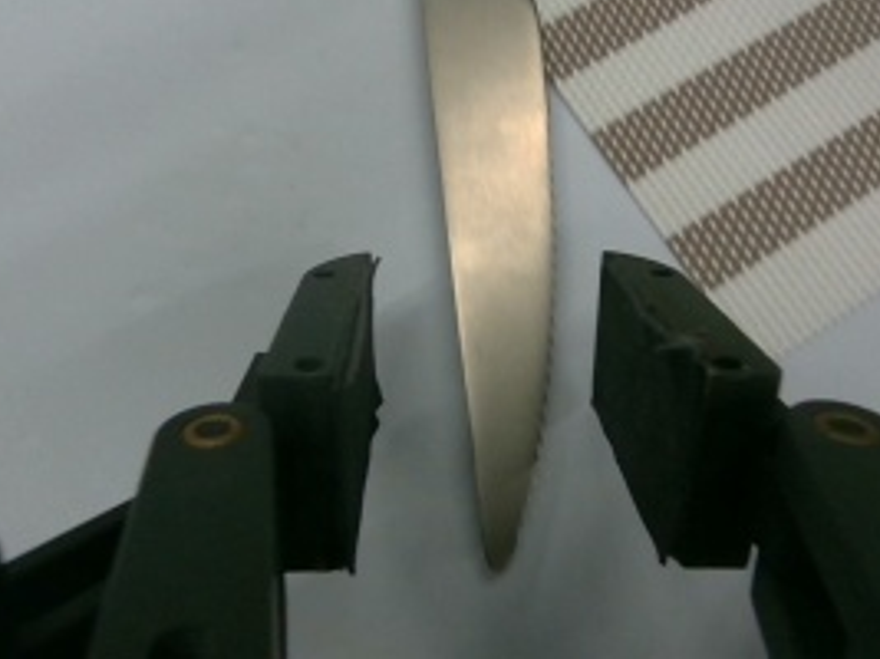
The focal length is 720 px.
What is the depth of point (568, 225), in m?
0.125
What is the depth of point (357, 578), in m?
0.110
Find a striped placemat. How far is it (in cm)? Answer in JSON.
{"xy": [838, 41], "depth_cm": 13.3}
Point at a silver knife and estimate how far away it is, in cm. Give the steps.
Location: (479, 11)
Edges: (448, 220), (549, 209)
Size in the image = √((549 − 448)² + (220 − 209)²) = 102 px
Real size ≈ 1.8 cm
Distance = focal length × real size ÷ size in the image = 720 × 1.8 ÷ 102 = 12.7 cm
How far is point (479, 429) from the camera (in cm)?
11.4
